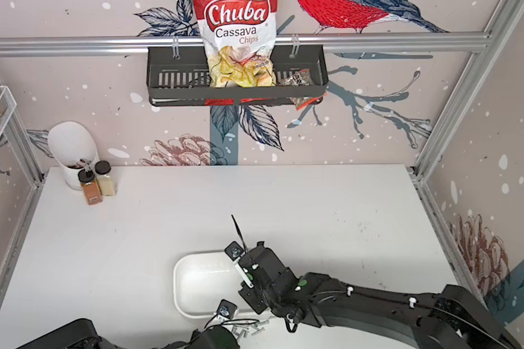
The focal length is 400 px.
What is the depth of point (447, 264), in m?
1.028
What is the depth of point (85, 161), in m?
1.185
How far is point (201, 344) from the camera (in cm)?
68.8
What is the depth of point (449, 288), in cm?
50.9
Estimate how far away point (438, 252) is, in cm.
105.4
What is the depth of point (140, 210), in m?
1.158
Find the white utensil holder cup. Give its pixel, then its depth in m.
(72, 144), 1.129 m
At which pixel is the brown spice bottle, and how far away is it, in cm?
(93, 194), 112.9 cm
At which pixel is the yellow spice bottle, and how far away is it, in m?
(104, 177), 1.121 m
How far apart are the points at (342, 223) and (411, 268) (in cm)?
20.3
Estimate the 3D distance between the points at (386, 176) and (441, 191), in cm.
16.1
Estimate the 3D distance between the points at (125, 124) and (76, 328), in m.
0.762
